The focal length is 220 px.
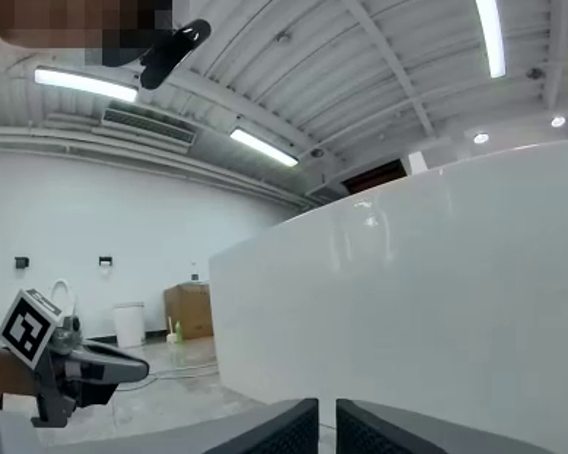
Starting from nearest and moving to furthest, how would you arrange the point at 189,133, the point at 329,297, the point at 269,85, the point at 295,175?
the point at 329,297
the point at 269,85
the point at 189,133
the point at 295,175

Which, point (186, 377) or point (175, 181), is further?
point (175, 181)

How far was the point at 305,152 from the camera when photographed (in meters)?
3.45

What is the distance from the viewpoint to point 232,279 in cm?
76.5

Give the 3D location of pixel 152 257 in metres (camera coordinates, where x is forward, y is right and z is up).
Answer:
(2.961, -1.832, -0.342)

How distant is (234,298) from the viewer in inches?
29.27

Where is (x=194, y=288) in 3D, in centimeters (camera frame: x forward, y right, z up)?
(246.4, -104.1, -65.7)

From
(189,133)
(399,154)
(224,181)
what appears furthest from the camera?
(224,181)

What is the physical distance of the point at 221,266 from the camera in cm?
84.2

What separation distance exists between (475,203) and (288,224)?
16.90 inches

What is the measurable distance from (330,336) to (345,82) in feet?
9.66

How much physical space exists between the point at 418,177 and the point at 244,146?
3559 mm

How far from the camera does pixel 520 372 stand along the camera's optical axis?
16.3 cm

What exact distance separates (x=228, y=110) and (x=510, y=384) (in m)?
3.23

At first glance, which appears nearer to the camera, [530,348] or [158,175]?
[530,348]

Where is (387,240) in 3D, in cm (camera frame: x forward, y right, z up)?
(38.7, 19.2, -1.8)

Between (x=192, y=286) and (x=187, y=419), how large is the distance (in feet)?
6.90

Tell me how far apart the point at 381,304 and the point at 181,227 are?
3472mm

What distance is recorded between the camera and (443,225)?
1.041 feet

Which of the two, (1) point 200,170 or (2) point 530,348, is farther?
(1) point 200,170

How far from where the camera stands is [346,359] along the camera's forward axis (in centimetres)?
39.2

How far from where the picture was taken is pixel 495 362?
19.7 centimetres

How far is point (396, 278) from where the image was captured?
0.36 meters
